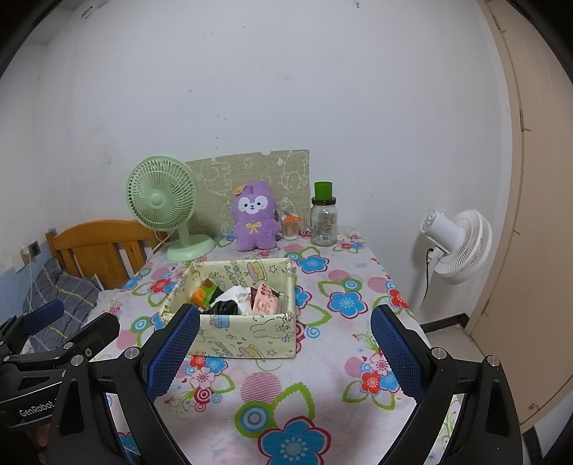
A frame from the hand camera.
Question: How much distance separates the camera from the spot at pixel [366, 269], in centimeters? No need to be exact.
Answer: 52cm from the camera.

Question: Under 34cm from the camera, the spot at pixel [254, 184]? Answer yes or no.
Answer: no

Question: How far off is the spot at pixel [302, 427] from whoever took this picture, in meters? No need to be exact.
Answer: It's about 0.20m away.

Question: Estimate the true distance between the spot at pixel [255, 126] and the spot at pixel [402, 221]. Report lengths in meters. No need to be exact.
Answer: About 0.64m apart.

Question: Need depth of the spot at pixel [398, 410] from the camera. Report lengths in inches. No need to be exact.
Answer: It's about 8in away.

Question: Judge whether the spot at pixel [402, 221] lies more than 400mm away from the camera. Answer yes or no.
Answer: yes

